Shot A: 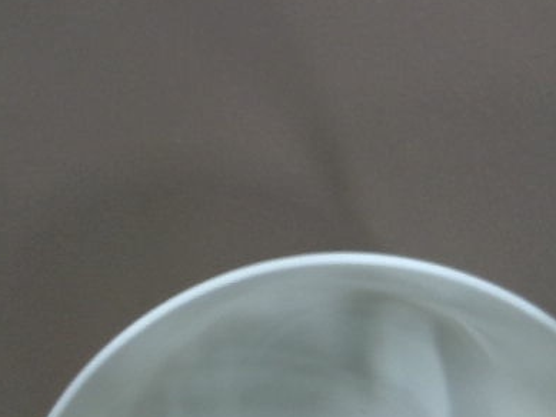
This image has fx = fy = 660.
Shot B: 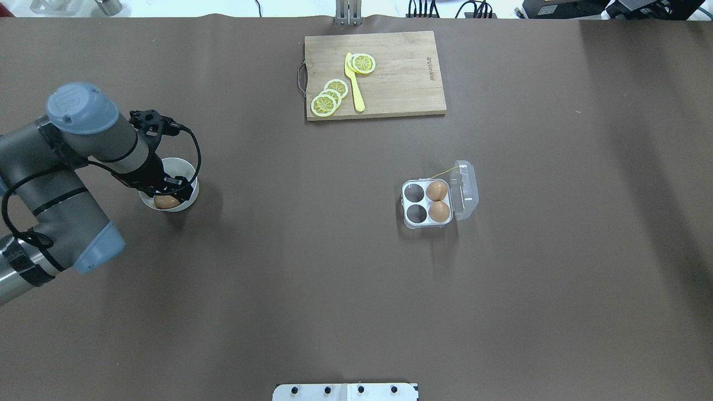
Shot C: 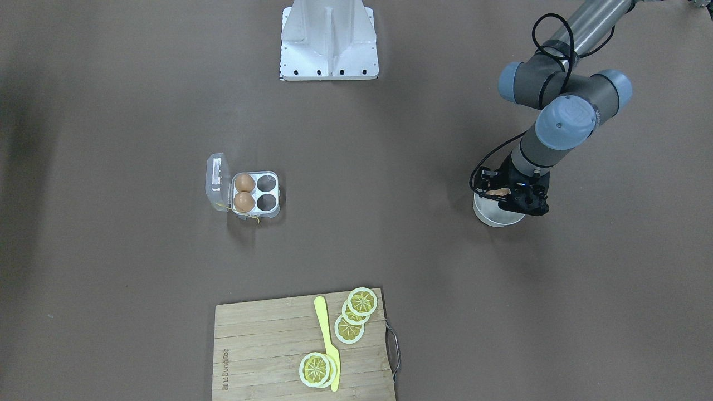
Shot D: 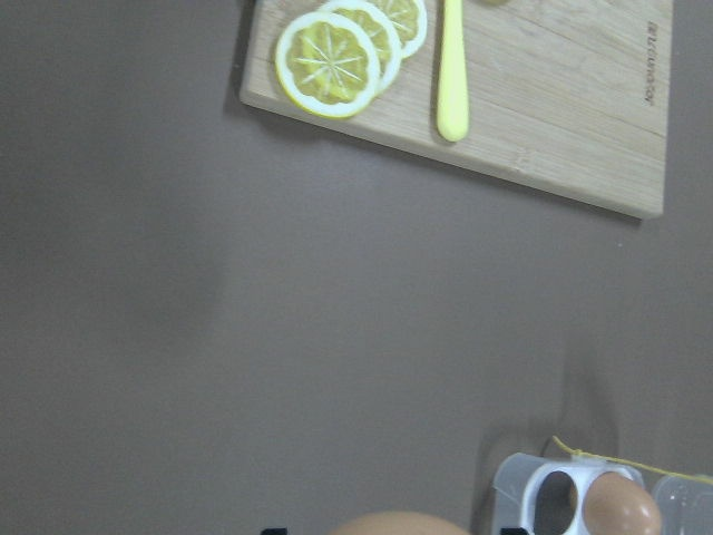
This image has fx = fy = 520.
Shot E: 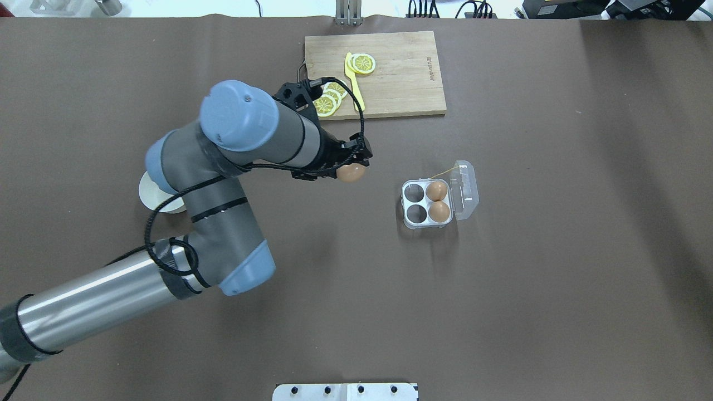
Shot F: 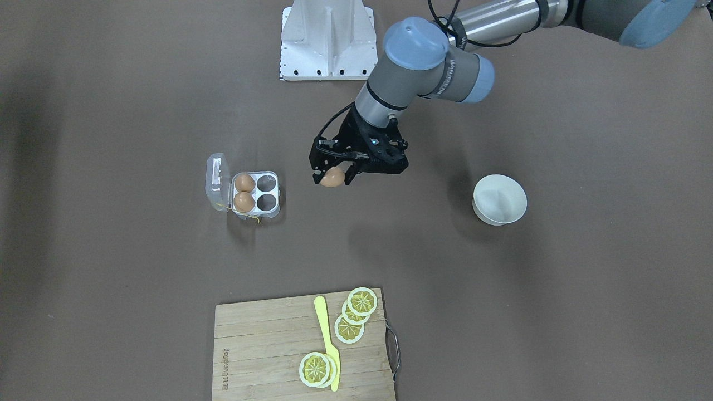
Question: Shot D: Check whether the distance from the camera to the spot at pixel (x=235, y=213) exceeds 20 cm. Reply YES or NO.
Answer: YES

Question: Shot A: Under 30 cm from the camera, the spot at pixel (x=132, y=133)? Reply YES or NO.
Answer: YES

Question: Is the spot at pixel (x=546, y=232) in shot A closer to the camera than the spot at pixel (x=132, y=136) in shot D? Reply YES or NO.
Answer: YES

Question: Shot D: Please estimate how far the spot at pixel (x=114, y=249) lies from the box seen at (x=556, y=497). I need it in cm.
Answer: 32

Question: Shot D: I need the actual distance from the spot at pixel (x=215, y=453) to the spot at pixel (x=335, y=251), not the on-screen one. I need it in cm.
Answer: 13

